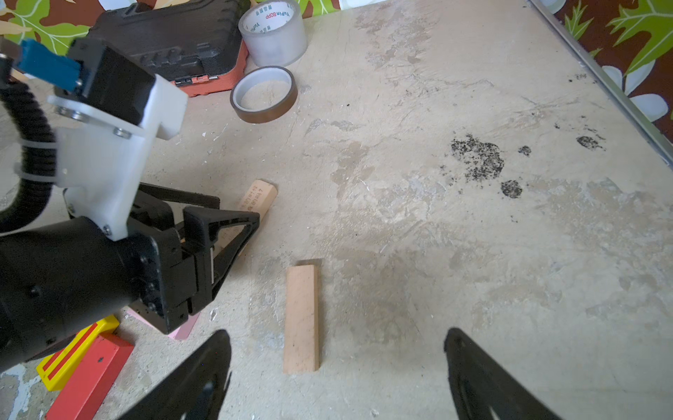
1. Farther one, the plain tan plank @ (301, 316) or the spot at (315, 96)?
spot at (315, 96)
2. For this image, determine the depth of the spot at (187, 254). (Unit: cm) Just the number.
14.5
3. Say whether the spot at (377, 335) is located less than 30 centimetres from the camera that shot this. Yes or no?
yes
